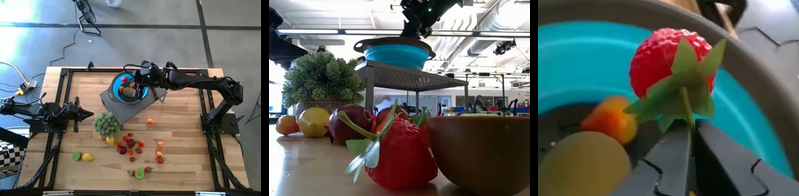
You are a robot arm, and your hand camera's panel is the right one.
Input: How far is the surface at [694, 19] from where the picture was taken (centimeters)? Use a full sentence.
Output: Looking through the camera, the surface at [694, 19] is about 17.2 cm away.
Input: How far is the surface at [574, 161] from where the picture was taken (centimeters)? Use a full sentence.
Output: Looking through the camera, the surface at [574, 161] is about 15.0 cm away.
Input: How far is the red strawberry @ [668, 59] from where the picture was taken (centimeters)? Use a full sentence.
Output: Looking through the camera, the red strawberry @ [668, 59] is about 11.5 cm away.
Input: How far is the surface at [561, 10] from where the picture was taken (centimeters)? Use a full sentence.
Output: Looking through the camera, the surface at [561, 10] is about 16.0 cm away.
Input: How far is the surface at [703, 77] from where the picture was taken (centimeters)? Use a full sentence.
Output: Looking through the camera, the surface at [703, 77] is about 11.0 cm away.
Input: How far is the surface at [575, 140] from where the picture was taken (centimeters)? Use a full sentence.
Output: Looking through the camera, the surface at [575, 140] is about 15.6 cm away.
